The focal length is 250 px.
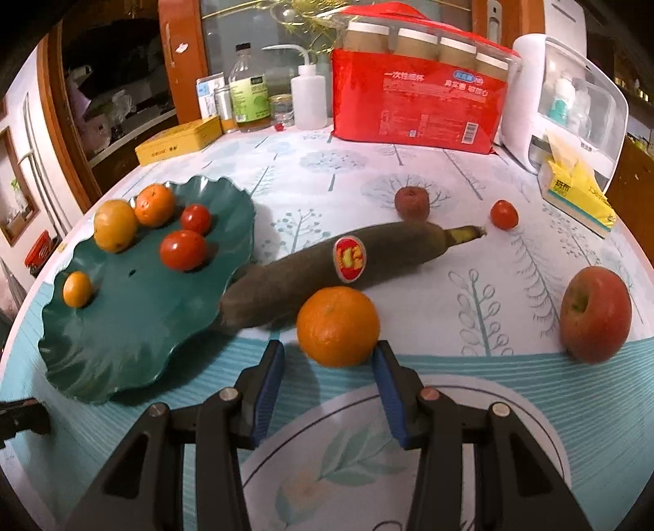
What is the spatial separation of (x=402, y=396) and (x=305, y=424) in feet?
0.186

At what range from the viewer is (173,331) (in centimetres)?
12.3

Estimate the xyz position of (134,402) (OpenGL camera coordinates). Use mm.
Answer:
(-119, -75, -105)

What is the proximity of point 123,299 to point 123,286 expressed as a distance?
0.016 meters

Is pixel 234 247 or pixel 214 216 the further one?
pixel 214 216

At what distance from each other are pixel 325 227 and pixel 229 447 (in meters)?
0.172

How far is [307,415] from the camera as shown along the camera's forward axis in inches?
4.30

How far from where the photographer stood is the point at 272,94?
1.302 ft

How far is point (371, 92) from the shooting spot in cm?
26.3

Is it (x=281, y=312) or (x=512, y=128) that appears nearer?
(x=281, y=312)

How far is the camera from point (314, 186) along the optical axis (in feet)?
0.807

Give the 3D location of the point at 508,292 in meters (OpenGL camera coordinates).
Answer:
(0.133, -0.008, -0.150)

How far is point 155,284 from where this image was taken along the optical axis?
160 millimetres

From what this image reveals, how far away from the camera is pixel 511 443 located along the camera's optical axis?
0.048 meters

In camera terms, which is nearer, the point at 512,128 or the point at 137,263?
the point at 137,263

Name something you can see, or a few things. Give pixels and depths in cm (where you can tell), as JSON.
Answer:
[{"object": "dark banana", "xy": [327, 261], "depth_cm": 13.0}, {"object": "red apple", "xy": [594, 313]}]

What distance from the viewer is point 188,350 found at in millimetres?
131

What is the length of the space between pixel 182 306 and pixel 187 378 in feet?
0.160
